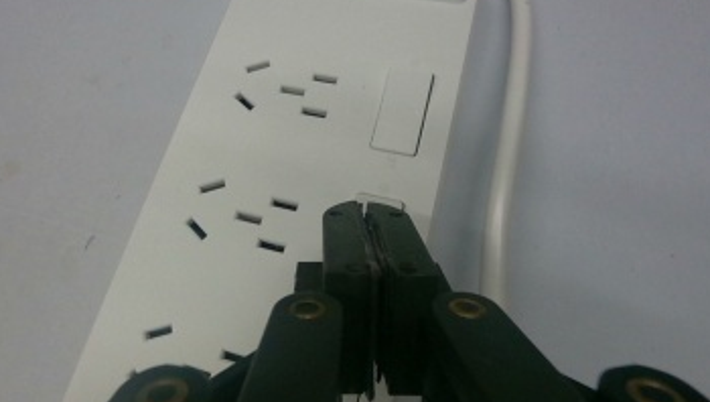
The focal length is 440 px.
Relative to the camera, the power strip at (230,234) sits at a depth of 12.6 centimetres.
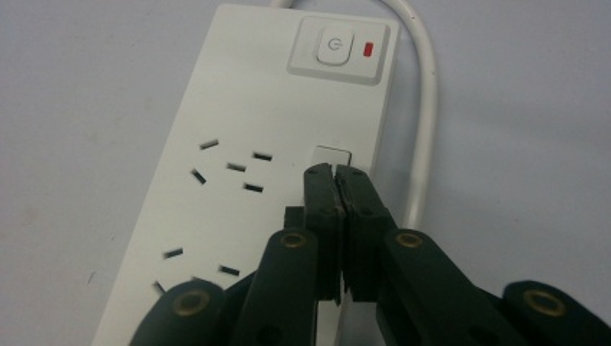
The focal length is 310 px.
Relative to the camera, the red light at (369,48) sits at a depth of 12.5 centimetres.
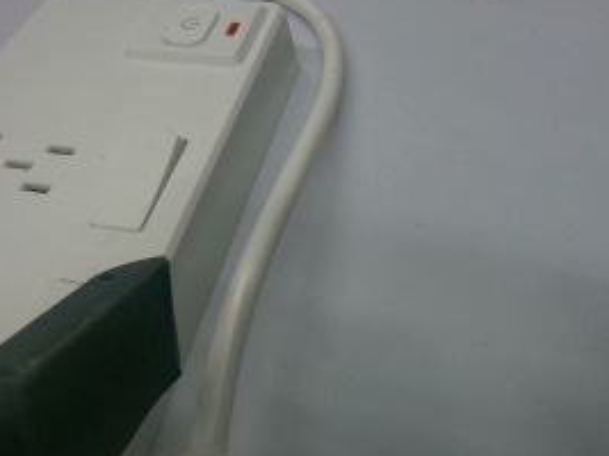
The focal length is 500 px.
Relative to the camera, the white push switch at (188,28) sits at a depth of 15.9 centimetres.
